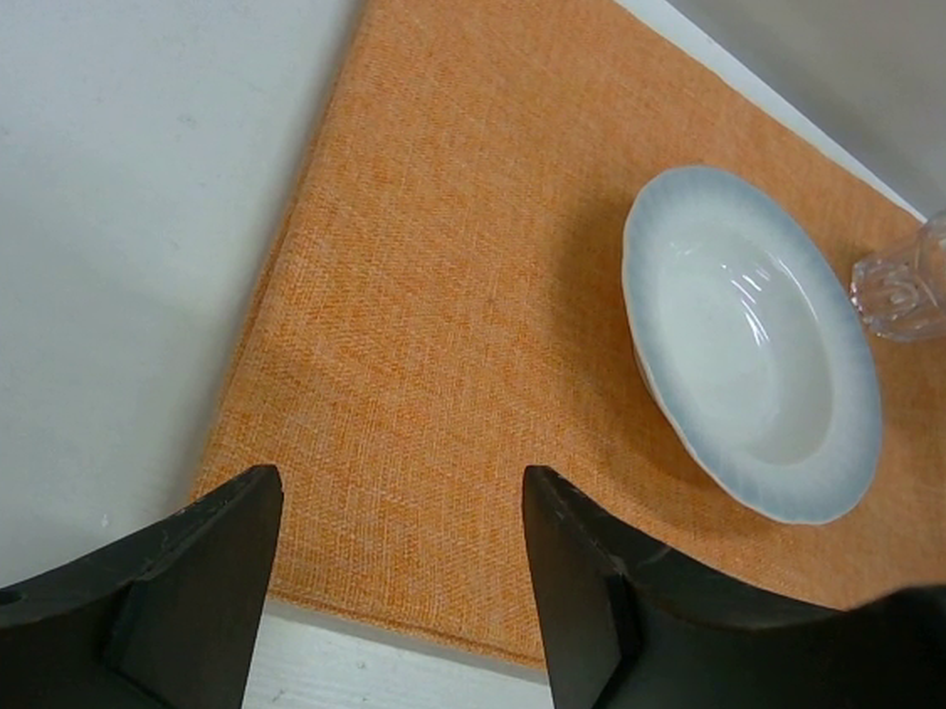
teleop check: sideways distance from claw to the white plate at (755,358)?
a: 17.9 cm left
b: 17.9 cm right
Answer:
b: 17.9 cm right
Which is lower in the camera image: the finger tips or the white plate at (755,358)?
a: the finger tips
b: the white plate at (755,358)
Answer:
a: the finger tips
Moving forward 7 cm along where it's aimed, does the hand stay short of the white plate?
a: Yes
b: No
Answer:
a: Yes
